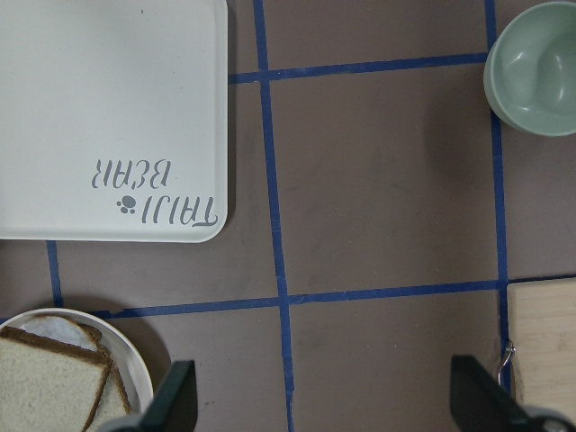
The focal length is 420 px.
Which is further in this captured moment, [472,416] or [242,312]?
[242,312]

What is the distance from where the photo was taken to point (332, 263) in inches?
17.69

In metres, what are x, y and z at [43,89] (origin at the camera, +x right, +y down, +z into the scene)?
(-0.257, -0.132, 0.435)

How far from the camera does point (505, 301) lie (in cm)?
45.0

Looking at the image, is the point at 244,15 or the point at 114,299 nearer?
the point at 244,15

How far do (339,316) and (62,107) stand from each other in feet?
1.206

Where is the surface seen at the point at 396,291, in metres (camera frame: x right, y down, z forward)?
(0.115, 0.081, 0.451)

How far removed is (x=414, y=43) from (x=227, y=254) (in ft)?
0.961

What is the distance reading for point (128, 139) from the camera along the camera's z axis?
440mm

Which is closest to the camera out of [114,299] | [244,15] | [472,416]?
[472,416]

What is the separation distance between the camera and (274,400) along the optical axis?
464mm

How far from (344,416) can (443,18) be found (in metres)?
0.436

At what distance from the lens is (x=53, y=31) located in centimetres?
43.0

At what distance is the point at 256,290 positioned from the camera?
45.3cm

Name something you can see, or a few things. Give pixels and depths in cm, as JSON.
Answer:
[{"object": "plate", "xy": [136, 357], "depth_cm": 45.6}]

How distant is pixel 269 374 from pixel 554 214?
0.351 metres

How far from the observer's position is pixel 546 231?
1.453 feet

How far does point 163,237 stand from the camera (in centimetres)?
44.6
